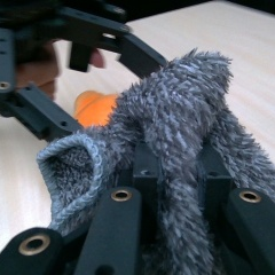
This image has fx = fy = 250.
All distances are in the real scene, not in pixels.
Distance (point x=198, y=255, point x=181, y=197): 16 mm
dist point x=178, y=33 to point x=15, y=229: 440 mm
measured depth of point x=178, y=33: 492 mm
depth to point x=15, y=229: 208 mm
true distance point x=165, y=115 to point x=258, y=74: 330 mm
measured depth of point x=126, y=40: 181 mm
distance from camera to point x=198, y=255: 66 mm
